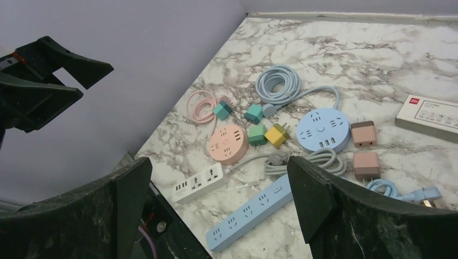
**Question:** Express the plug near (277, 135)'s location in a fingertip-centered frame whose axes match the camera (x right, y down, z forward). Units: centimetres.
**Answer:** (11.6, -0.9, 40.2)

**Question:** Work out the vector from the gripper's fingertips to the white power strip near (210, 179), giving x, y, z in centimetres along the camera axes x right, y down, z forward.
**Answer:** (-4.2, 10.1, 43.2)

